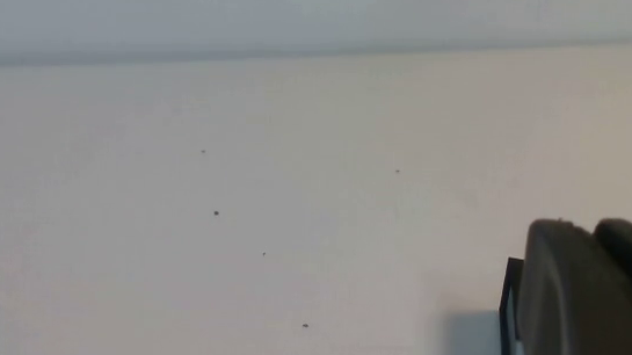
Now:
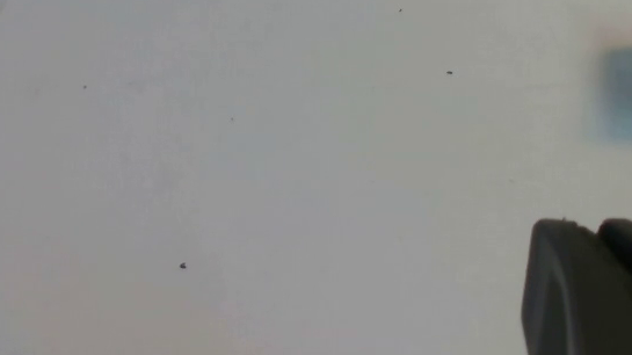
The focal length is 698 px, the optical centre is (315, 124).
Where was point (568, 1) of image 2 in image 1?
[415, 261]
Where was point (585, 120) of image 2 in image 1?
out of view
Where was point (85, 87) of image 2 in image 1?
out of view
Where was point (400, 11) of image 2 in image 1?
[264, 255]
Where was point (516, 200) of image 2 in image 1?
out of view
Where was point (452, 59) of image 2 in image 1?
[309, 311]
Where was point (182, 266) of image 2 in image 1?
out of view
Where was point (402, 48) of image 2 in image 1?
[263, 295]
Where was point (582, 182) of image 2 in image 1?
out of view
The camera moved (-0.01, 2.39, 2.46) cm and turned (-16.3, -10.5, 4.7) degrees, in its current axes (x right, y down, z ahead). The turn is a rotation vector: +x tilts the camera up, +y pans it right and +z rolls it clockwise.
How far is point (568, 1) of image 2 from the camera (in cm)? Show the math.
Same point in image 1: (415, 261)
Lens distortion: small
Without the rotation = (415, 261) rotated by (16.3, 10.5, -4.7) degrees = (552, 47)
Disparity in y = 47 − 1 = 46 px
Pixels from centre = 47 − 124 = -77 px
Depth = (focal length × move down − pixels from centre × move ahead) / disparity = (698 × 2.39 − (-77) × 2.46) / 46 = (1668.22 − (-189.42)) / 46 = 1857.64 / 46 = 40.4 cm
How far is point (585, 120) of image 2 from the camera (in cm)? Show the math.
Same point in image 1: out of view, so can't triangulate
Depth by eye ≈ 34.0 cm
